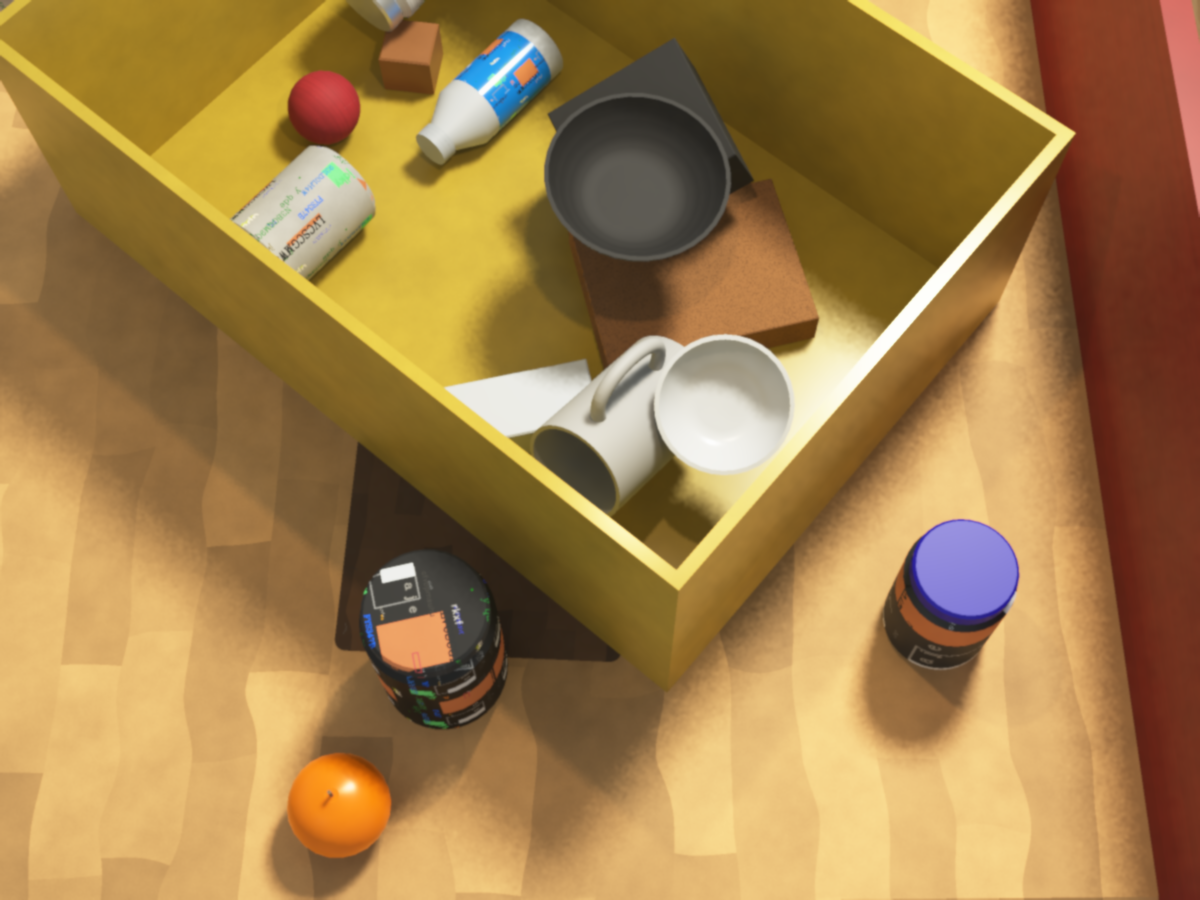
What's the depth of the bottle at (491,90) in this frame (inches)? Round it.
About 49 in from the camera.
What's the depth of the mug at (610,429) in this frame (inches)? Round it.
About 41 in from the camera.
What's the depth of the bowl at (637,177) in this frame (inches)? Round it.
About 44 in from the camera.
What's the depth of the box at (705,284) in this frame (inches)? Round it.
About 47 in from the camera.
What's the depth of the point at (195,297) in this frame (inches)? Round it.
About 47 in from the camera.
What's the depth of the point at (179,104) in this frame (inches)? Round it.
About 50 in from the camera.
